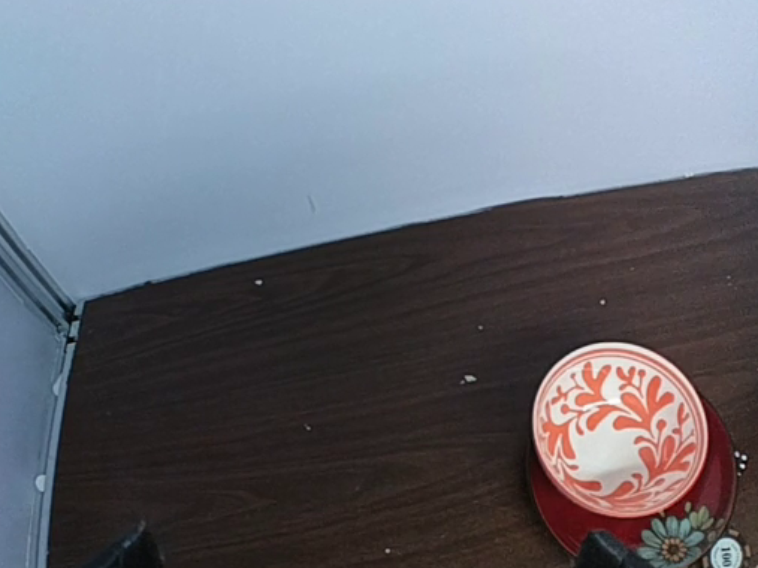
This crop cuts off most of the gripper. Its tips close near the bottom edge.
to point at the red saucer at (675,537) how must the gripper move in left right and up down
Report lengths in millimetres. Roughly is fine.
right by 205 millimetres, down by 162 millimetres

What distance lies between the bowl at (619,417) and the tips of the gripper? Report lengths in millimetres. Roughly is fine.
279 millimetres

Give the along-axis distance from the fingertip plane to the red saucer at (675,537). Report lengths in millimetres. Roughly is fine.
118 millimetres

